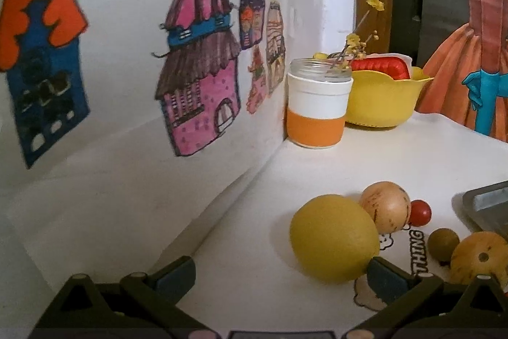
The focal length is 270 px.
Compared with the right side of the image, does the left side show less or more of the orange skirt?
less
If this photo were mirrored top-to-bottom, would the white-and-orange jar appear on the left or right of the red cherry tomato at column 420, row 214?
left
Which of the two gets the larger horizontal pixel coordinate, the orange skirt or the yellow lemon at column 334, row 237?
the orange skirt
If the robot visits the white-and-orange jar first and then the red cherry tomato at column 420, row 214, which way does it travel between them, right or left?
right
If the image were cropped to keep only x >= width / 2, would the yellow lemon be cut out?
no
